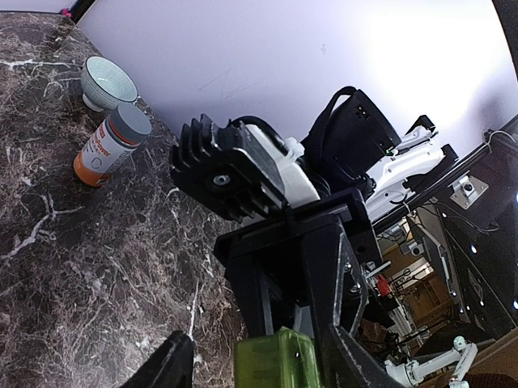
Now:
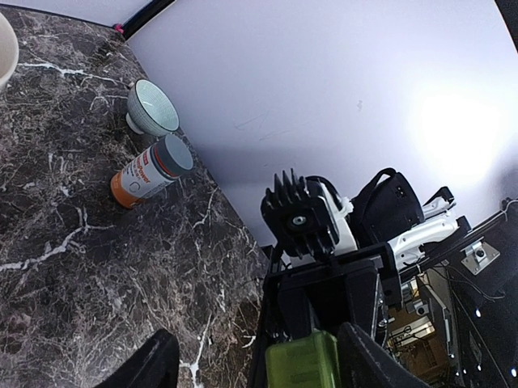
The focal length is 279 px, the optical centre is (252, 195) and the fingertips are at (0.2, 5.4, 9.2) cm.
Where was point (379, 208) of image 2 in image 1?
[340, 136]
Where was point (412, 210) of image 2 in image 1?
[381, 132]
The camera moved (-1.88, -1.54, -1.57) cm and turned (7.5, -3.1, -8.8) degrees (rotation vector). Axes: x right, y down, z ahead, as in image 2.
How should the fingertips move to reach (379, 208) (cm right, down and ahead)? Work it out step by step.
Match in image 1: (340, 136)
Lens distortion: too large to triangulate
Estimated depth ≈ 24.1 cm
Right of the camera ≈ 11.9 cm
Down from the camera ≈ 1.3 cm
From the fingertips = (right, down, depth) − fingertips = (11.9, 1.3, 24.1) − (0.2, 5.4, 9.2) = (11.7, -4.1, 14.9) cm
Between the fingers? no
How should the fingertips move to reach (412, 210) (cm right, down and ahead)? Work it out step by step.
Match in image 1: (381, 132)
Lens distortion: too large to triangulate
Estimated depth ≈ 23.0 cm
Right of the camera ≈ 15.0 cm
Down from the camera ≈ 1.4 cm
From the fingertips = (right, down, depth) − fingertips = (15.0, 1.4, 23.0) − (0.2, 5.4, 9.2) = (14.8, -4.0, 13.8) cm
Between the fingers? no
